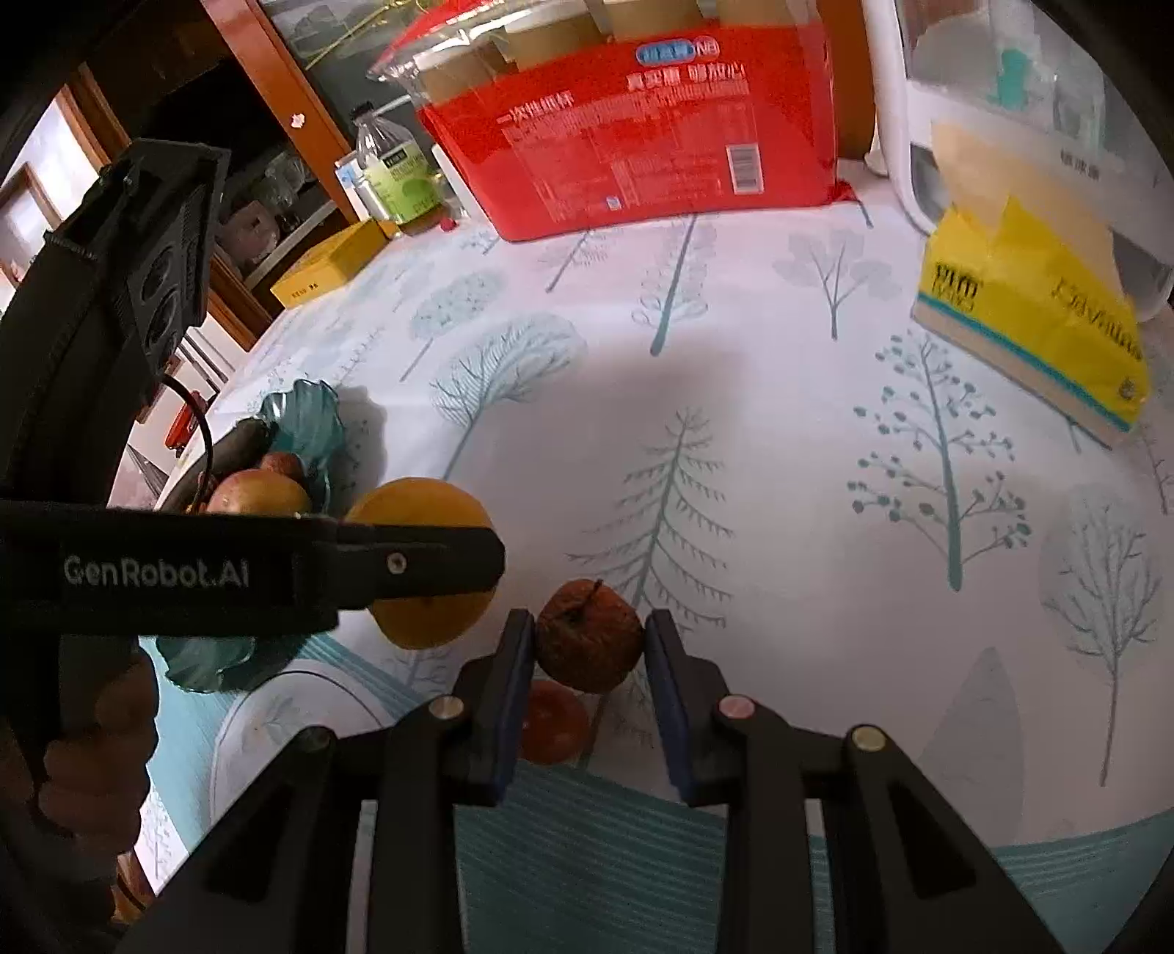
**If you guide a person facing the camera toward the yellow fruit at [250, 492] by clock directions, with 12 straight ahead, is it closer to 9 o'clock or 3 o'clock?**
3 o'clock

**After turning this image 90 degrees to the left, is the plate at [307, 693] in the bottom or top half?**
bottom

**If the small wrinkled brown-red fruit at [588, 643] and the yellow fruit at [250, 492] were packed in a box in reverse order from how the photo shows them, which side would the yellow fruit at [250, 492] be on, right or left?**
right

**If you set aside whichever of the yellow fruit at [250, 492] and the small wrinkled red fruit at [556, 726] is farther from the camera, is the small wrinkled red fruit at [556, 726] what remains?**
yes

